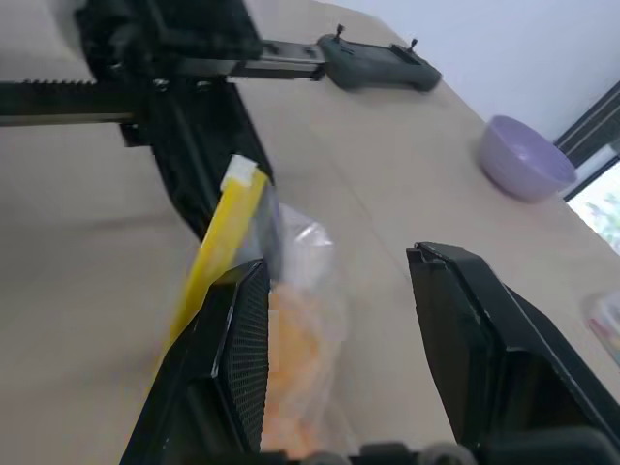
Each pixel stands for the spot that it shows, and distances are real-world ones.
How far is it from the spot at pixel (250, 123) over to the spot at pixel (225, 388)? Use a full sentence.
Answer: Measured point to point, the spot at pixel (250, 123) and the spot at pixel (225, 388) are 0.097 meters apart.
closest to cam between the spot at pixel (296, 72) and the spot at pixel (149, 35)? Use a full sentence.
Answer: Between the spot at pixel (296, 72) and the spot at pixel (149, 35), the lens is nearest to the spot at pixel (149, 35).
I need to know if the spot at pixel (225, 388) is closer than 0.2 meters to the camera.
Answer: yes
